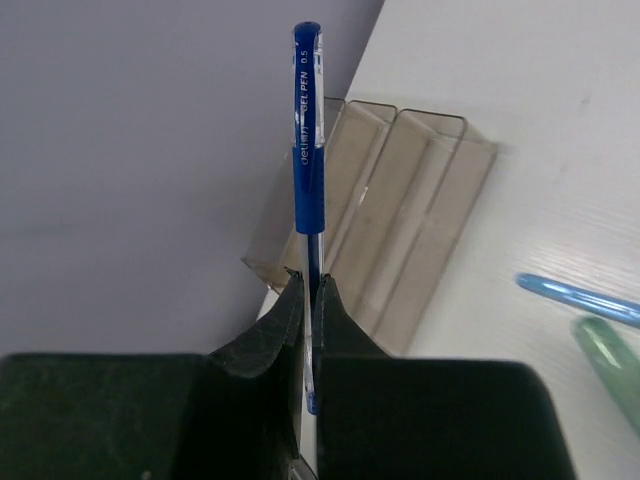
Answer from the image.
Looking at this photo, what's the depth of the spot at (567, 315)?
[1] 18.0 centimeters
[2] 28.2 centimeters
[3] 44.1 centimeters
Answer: 2
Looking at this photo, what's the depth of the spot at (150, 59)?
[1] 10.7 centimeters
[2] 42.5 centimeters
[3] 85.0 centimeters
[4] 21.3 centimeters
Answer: 2
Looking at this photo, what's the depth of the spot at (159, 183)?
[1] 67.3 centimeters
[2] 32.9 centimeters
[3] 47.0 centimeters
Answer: 3
